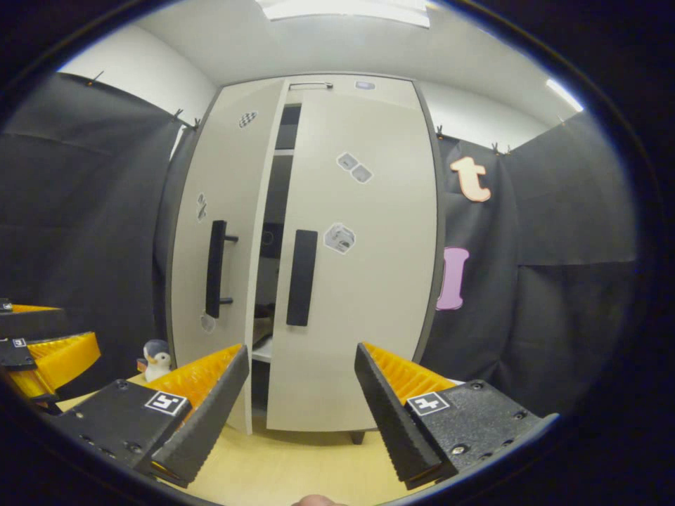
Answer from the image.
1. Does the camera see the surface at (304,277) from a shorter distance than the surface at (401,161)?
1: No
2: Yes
2
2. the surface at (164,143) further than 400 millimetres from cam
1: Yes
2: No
1
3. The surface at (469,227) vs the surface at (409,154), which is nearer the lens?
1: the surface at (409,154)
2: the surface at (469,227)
1
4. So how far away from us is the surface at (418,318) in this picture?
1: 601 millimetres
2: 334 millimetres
2
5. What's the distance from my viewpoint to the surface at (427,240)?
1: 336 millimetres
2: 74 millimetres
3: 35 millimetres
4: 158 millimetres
1
